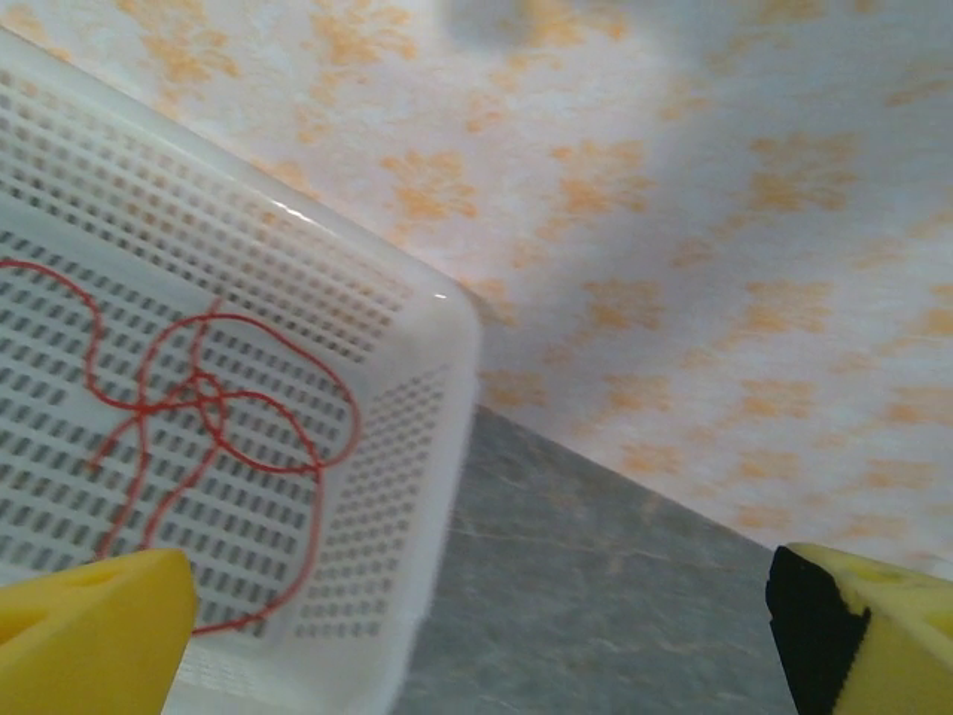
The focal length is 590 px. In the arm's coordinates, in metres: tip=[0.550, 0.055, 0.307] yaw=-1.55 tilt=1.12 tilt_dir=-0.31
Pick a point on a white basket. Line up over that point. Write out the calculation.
White basket: at (116, 200)
Spot straight below the gripper: (206, 672)
Gap right in the picture ≈ -0.106 m
Gap up in the picture ≈ 0.247 m
Picture right, in the arm's axes = (cos(yaw), sin(yaw)) = (cos(-1.55), sin(-1.55)) = (0.021, -1.000)
Picture up, in the arm's axes = (-sin(yaw), cos(yaw)) = (1.000, 0.021)
Move = gap right × picture right + gap up × picture up = -0.106 × (0.021, -1.000) + 0.247 × (1.000, 0.021) = (0.245, 0.111) m
Target = tip + move = (0.550, 0.055) + (0.245, 0.111) = (0.795, 0.166) m
Distance to move = √(0.245² + 0.111²) = 0.269 m
Lined up to begin with (within 0.02 m)? 0.269 ≥ 0.02, so no
